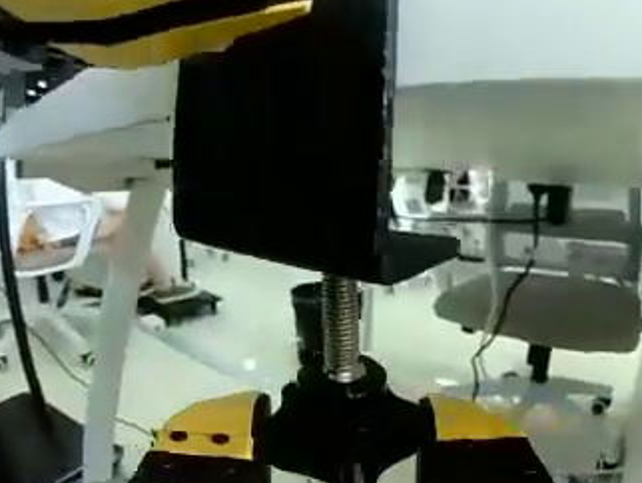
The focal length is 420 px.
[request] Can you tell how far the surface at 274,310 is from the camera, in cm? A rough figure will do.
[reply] Estimated at 214 cm.
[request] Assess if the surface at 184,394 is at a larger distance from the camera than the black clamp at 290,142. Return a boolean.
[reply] true
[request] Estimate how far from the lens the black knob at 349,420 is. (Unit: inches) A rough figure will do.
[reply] Roughly 4 in.
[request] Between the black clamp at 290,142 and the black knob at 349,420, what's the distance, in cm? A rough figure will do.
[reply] About 6 cm apart.
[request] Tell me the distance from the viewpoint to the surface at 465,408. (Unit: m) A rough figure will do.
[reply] About 0.09 m from the camera.
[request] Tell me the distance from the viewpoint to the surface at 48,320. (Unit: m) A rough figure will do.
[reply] I'd estimate 1.53 m.
